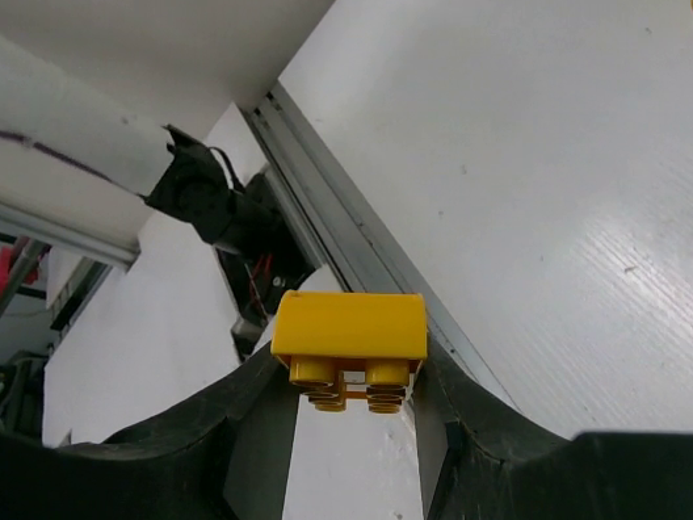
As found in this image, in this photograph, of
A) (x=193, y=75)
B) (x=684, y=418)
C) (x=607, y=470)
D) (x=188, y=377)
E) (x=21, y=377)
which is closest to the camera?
(x=607, y=470)

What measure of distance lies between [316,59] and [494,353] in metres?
0.475

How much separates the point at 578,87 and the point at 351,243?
23.6 cm

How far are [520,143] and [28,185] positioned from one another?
0.672 metres

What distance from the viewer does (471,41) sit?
1.555ft

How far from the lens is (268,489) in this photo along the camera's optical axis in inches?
4.03

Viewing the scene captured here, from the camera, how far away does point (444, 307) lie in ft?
1.286

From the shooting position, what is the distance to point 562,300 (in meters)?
0.325

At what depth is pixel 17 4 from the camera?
617 mm

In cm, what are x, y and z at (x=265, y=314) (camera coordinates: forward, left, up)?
(53.4, 8.2, -5.6)

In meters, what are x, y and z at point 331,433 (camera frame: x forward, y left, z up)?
(0.418, 0.012, -0.142)

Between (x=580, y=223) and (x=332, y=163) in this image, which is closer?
(x=580, y=223)

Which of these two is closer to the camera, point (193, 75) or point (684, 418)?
point (684, 418)

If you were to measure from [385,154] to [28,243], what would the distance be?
1.143 metres

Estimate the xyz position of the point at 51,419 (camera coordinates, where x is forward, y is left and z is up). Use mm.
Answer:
(859, 484, -262)

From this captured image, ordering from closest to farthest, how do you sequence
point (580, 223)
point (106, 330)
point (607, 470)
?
point (607, 470) < point (580, 223) < point (106, 330)

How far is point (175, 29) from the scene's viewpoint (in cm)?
69.0

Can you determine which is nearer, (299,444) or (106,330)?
(299,444)

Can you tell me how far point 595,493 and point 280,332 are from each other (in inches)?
3.18

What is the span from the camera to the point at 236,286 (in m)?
0.605

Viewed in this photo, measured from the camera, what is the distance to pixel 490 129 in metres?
0.420

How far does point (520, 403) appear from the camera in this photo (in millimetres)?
321

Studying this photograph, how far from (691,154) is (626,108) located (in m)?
0.060
